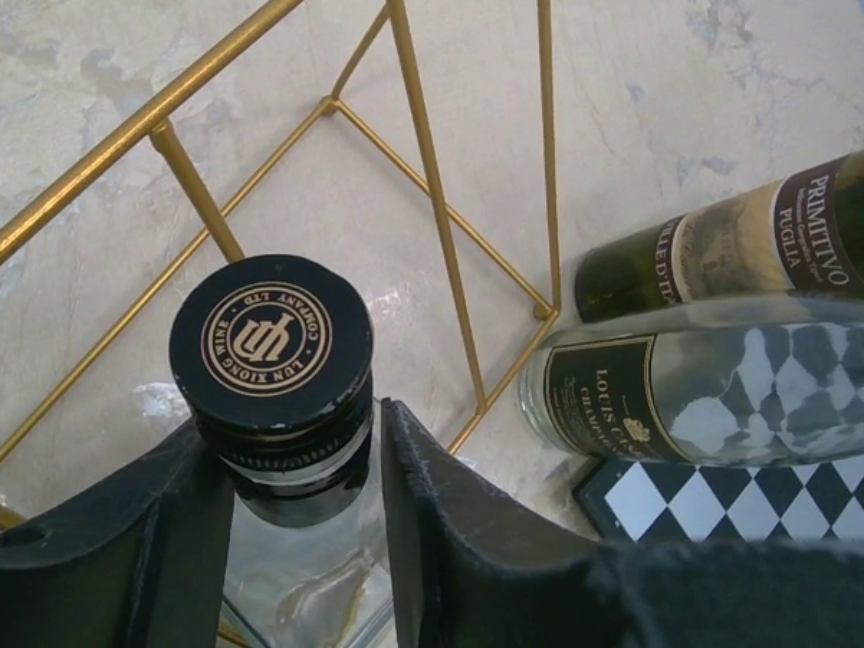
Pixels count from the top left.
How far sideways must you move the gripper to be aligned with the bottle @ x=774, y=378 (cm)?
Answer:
The lateral shift required before the jaws line up with the bottle @ x=774, y=378 is 18.3 cm to the right.
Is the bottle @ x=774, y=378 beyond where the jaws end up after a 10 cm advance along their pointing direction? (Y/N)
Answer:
N
